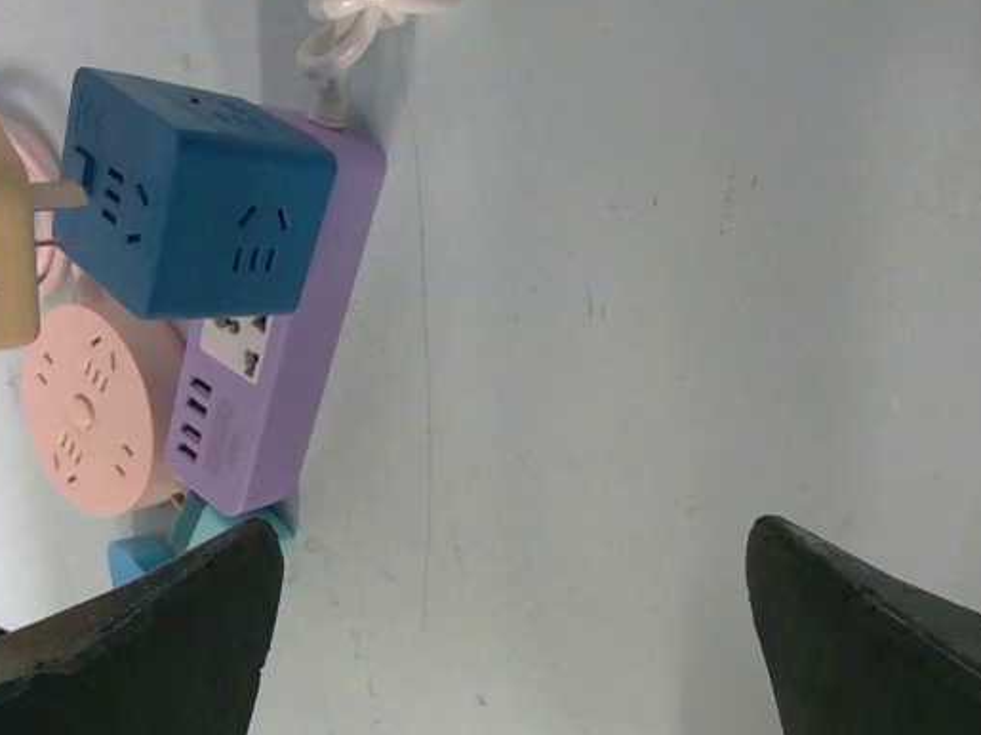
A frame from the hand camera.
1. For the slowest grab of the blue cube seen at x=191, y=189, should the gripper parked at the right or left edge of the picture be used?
right
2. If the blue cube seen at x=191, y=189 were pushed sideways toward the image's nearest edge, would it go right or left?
left
